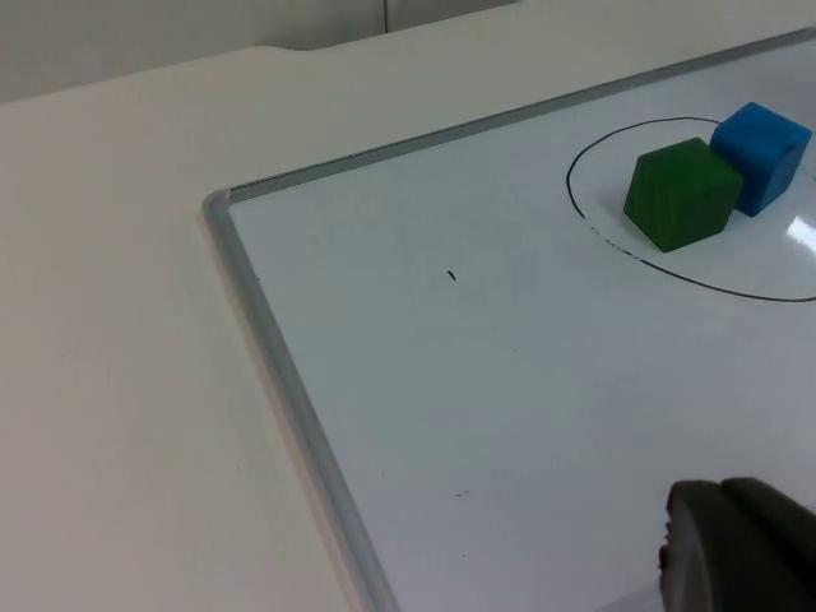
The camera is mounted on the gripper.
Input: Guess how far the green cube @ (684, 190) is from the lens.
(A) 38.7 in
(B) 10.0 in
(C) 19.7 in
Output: C
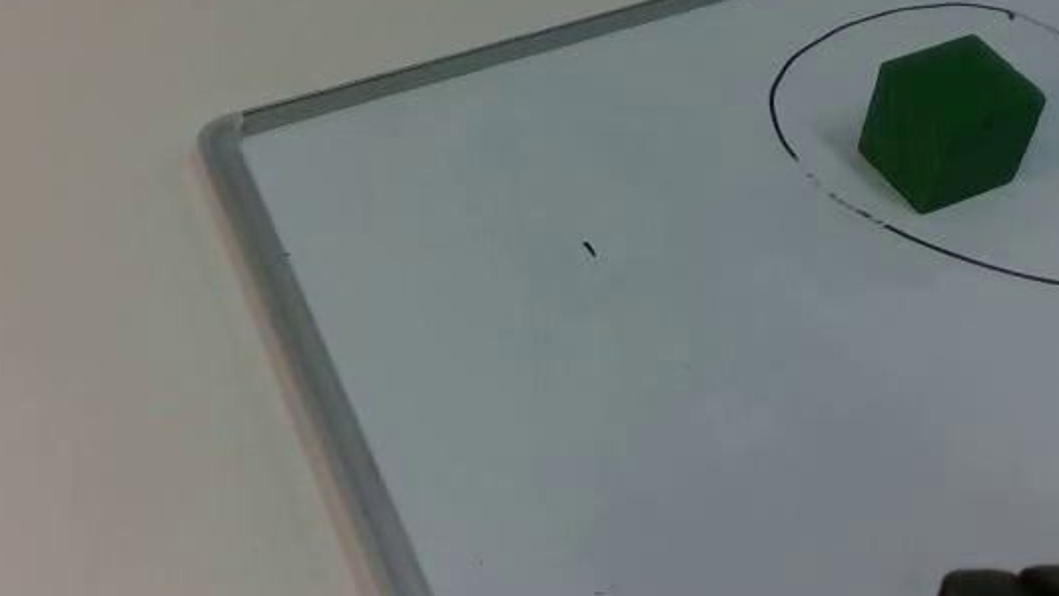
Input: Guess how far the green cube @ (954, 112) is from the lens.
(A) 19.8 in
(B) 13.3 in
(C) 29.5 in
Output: A
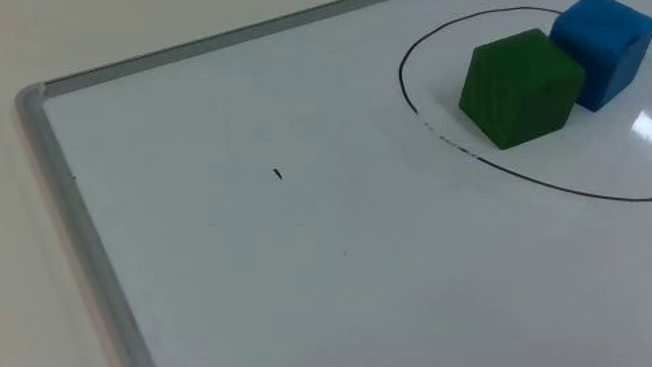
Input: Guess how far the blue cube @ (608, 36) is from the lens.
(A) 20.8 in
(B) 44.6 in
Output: A
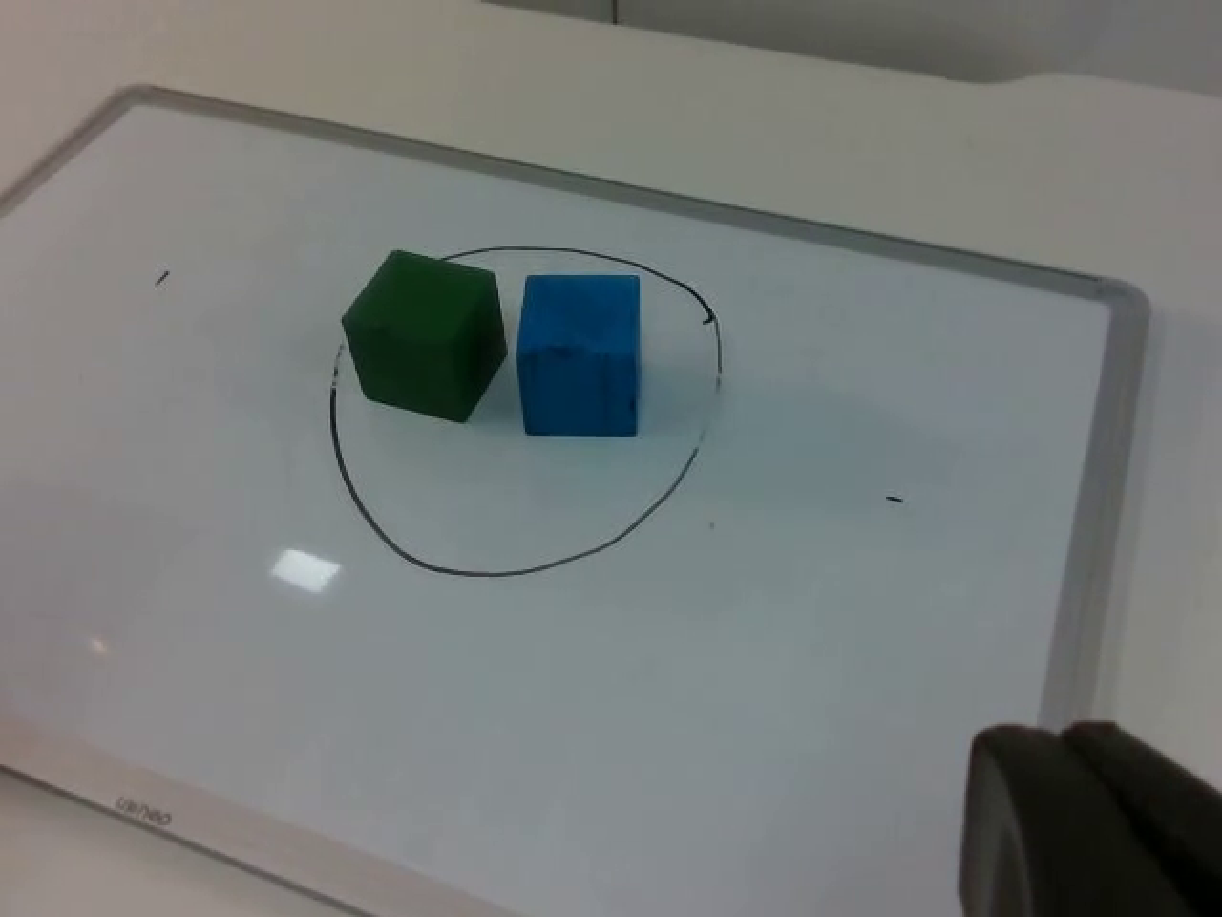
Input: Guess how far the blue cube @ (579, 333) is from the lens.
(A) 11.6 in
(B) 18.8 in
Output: B
